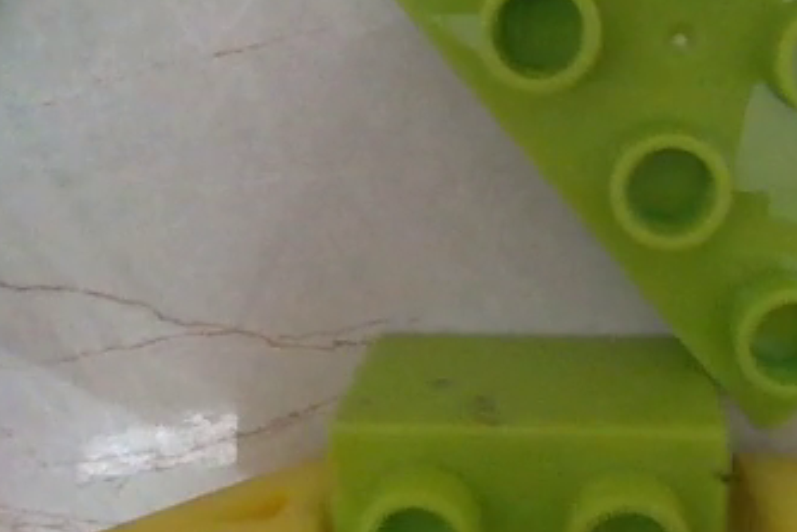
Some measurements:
If the photo were rotated 90 degrees counterclockwise, would the long green brick located at [671, 97] appear below or above the small green brick located at [532, 446]?
A: below
B: above
B
If a person described the small green brick located at [532, 446] as being to the left of the long green brick located at [671, 97] here, did they get it right?
A: yes
B: no
A
